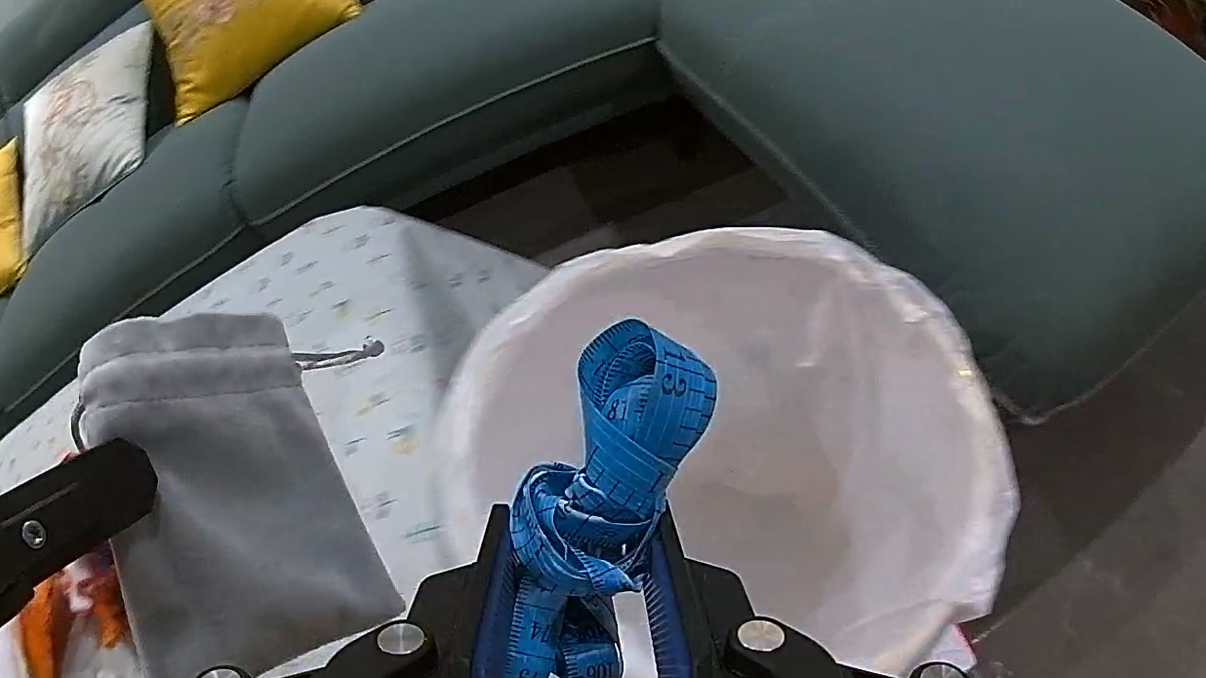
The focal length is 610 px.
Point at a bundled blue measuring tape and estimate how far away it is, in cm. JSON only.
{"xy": [585, 522], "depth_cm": 10.4}
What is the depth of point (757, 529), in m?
0.458
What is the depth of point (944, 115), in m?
0.450
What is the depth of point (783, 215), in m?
0.963
